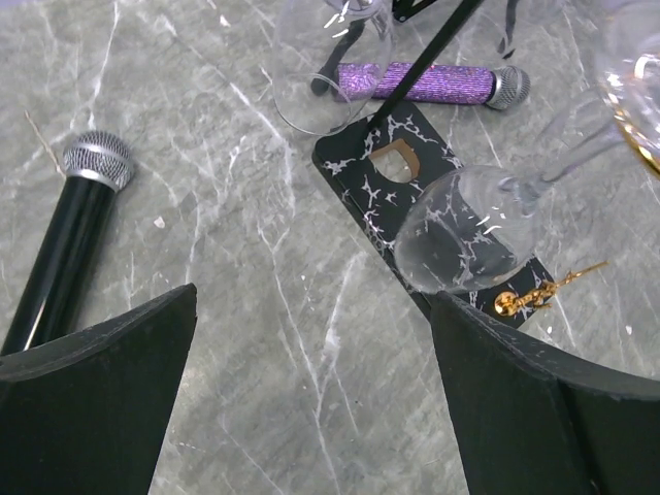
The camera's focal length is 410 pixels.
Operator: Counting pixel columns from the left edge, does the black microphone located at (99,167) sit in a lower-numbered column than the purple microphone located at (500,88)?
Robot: yes
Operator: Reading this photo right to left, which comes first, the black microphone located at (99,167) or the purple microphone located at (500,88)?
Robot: the purple microphone
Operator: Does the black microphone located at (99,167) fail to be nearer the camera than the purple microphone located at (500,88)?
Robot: no
